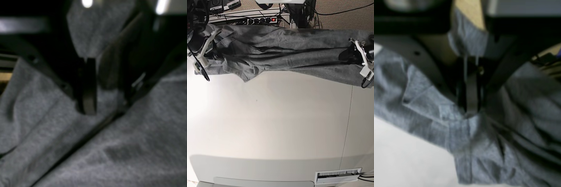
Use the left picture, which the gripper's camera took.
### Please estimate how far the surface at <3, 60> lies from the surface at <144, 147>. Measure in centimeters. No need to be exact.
29 cm.

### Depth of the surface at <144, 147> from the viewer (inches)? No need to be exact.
5 in.

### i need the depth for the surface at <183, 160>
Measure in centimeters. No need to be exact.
11 cm.

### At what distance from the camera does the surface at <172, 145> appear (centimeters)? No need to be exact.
11 cm.

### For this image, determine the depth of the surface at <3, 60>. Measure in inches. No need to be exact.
11 in.

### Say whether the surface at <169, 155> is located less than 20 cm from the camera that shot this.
Yes.

